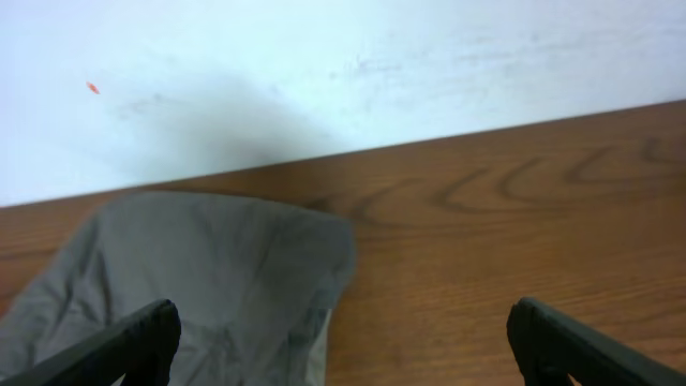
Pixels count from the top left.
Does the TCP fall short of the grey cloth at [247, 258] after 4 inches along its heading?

yep

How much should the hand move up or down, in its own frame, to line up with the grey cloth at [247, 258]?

5.5 inches down

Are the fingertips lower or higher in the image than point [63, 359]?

higher

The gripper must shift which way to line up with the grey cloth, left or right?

left

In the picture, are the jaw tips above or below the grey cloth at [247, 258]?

below

